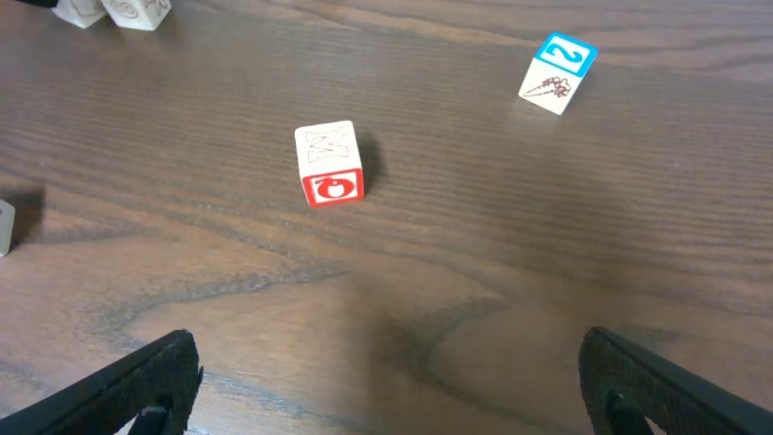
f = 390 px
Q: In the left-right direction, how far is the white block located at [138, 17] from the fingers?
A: 0.17 metres to the left
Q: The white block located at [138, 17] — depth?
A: 0.27 metres
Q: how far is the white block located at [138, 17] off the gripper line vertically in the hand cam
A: 0.08 metres up
